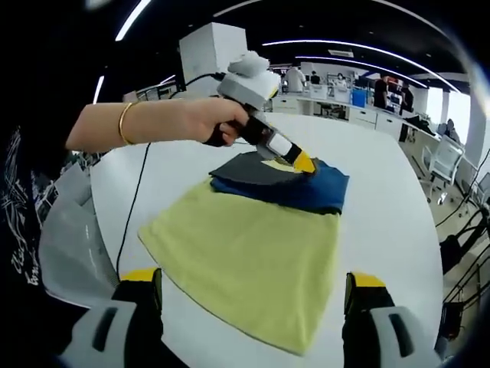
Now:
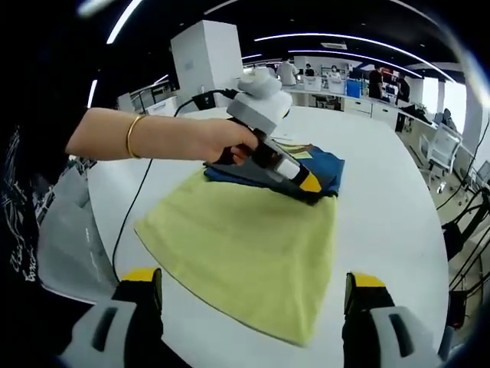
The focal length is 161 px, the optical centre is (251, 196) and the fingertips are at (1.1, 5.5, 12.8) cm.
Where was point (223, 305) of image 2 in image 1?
[227, 316]
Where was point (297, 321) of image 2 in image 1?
[298, 332]
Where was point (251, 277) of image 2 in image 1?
[255, 289]
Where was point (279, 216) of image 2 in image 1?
[284, 230]
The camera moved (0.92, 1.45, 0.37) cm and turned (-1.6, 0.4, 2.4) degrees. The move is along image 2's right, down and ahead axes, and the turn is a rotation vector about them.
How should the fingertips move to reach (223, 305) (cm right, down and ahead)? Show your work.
Match in image 1: (227, 316)
Lens distortion: too large to triangulate
Depth ≈ 15.9 cm
Right of the camera ≈ -3.4 cm
Down from the camera ≈ 12.9 cm
From the fingertips = (right, down, depth) - fingertips = (-3.4, 12.9, 15.9) - (1.1, 5.5, 12.8) = (-4.5, 7.4, 3.1) cm
Between the fingers? no
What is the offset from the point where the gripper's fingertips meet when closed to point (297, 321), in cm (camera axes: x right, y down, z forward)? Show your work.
Match in image 1: (298, 332)
Lens distortion: too large to triangulate
Depth ≈ 13.4 cm
Right of the camera ≈ 5.1 cm
Down from the camera ≈ 13.7 cm
From the fingertips = (right, down, depth) - fingertips = (5.1, 13.7, 13.4) - (1.1, 5.5, 12.8) = (4.0, 8.2, 0.6) cm
Between the fingers? no
